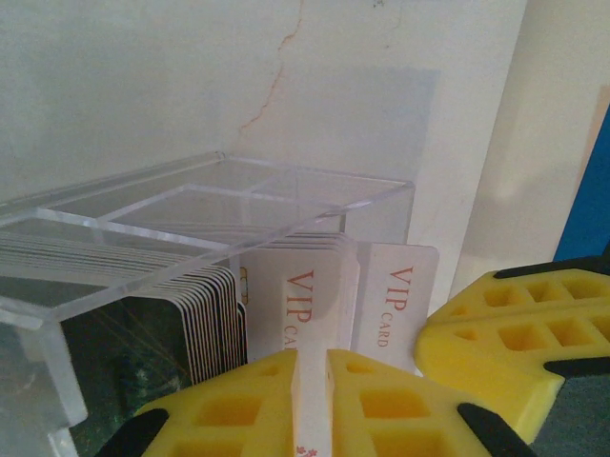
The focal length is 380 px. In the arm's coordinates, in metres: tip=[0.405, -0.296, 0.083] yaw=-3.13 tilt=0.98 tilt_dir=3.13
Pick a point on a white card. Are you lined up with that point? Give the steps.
White card: at (398, 271)
Going straight down, the gripper lands at: (300, 361)
Offset right in the picture: about 0.030 m
Offset up in the picture: about 0.015 m
Picture right, in the arm's axes = (cos(yaw), sin(yaw)) = (cos(-3.13), sin(-3.13)) = (-1.000, -0.012)
Picture up, in the arm's axes = (-sin(yaw), cos(yaw)) = (0.012, -1.000)
Move = offset right * picture right + offset up * picture up = 0.030 * (-1.000, -0.012) + 0.015 * (0.012, -1.000) = (-0.030, -0.015) m
New position = tip + move = (0.405, -0.296) + (-0.030, -0.015) = (0.375, -0.311) m
Length of the move = sqrt((-0.030)^2 + (-0.015)^2) = 0.034 m
Lined up (within 0.02 m)? 0.034 >= 0.02, so no
